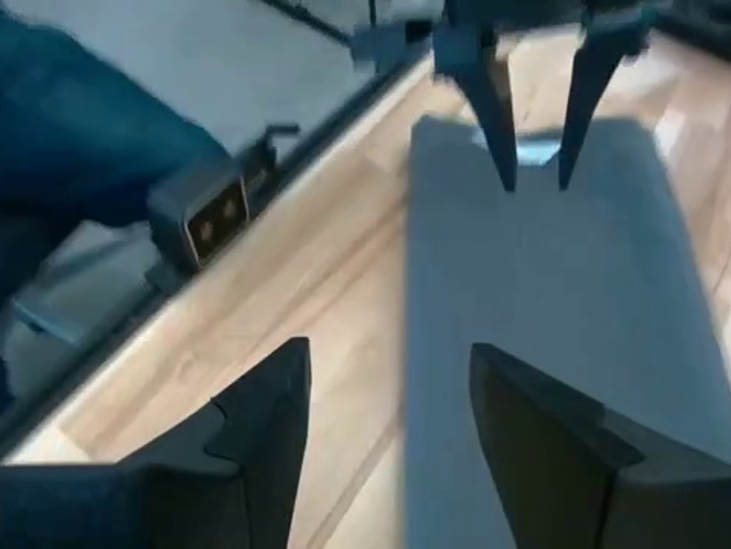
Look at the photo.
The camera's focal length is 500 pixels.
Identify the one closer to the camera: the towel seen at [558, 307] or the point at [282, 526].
The point at [282, 526].
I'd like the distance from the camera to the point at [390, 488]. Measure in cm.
23.9 centimetres.
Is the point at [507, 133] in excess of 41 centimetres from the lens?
No.
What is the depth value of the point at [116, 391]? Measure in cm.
24.6 centimetres.
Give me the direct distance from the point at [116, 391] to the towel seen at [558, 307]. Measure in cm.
24.3 centimetres.
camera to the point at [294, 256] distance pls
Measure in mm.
298 millimetres.
